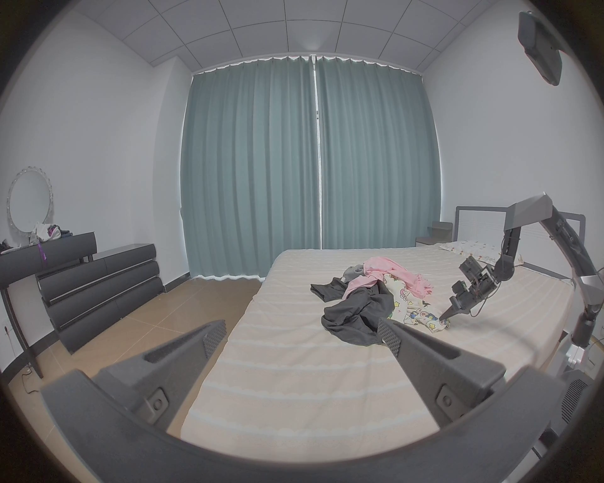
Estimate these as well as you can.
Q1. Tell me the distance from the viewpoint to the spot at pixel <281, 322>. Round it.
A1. Somewhere near 50 centimetres.

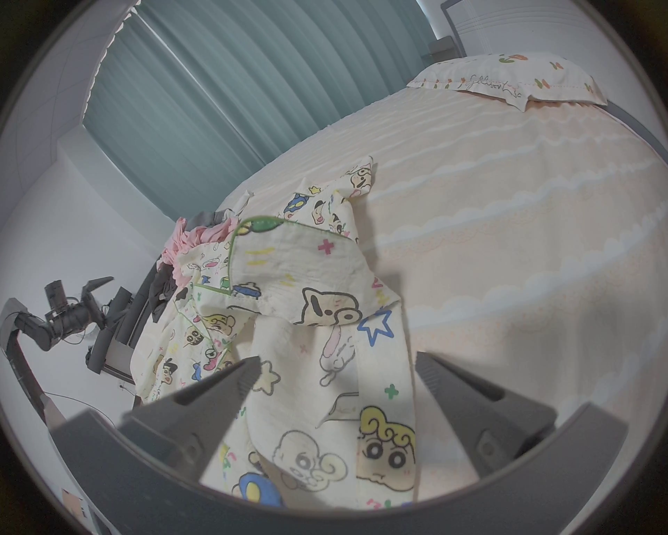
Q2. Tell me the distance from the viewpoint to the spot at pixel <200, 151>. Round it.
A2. Somewhere near 126 centimetres.

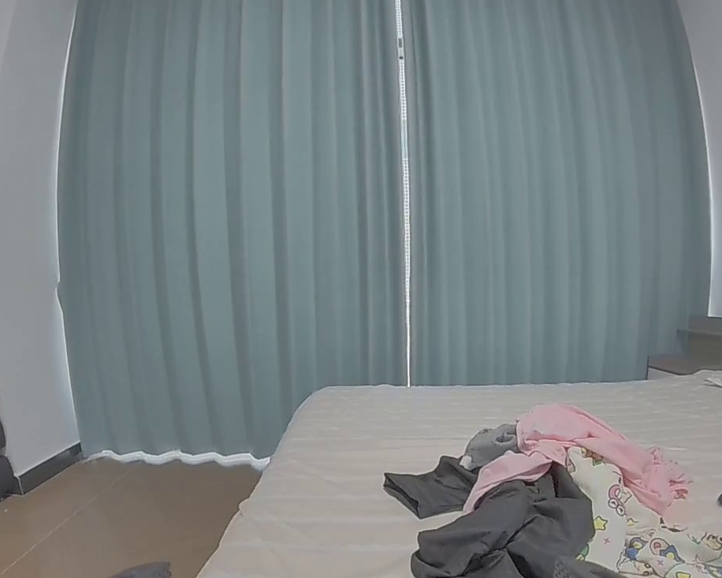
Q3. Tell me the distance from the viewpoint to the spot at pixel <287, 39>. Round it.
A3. Somewhere near 178 centimetres.

